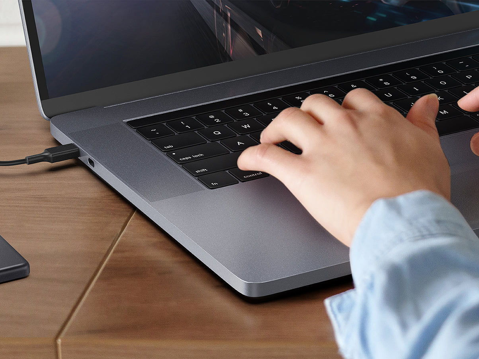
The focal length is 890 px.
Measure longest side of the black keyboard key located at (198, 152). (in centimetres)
3.2 centimetres.
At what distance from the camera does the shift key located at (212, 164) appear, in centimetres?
46.3 centimetres.
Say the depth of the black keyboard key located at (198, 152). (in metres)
0.474 metres.
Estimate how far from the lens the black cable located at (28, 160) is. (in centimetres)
50.2 centimetres.
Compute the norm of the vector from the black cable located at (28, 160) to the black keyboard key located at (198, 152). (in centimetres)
9.9 centimetres.
